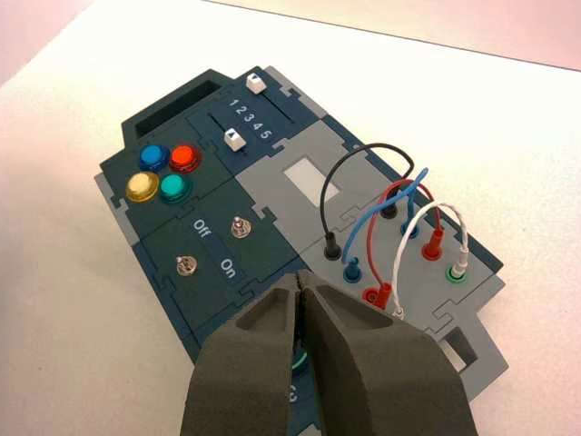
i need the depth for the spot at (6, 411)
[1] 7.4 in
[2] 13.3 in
[2] 13.3 in
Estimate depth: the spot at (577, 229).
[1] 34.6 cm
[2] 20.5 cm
[1] 34.6 cm
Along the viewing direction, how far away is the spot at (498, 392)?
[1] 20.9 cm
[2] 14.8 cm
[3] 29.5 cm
[3] 29.5 cm
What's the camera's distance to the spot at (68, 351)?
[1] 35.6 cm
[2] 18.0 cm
[1] 35.6 cm
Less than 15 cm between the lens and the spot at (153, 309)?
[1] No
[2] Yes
[1] No
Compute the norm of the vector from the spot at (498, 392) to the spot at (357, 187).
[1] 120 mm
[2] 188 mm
[2] 188 mm
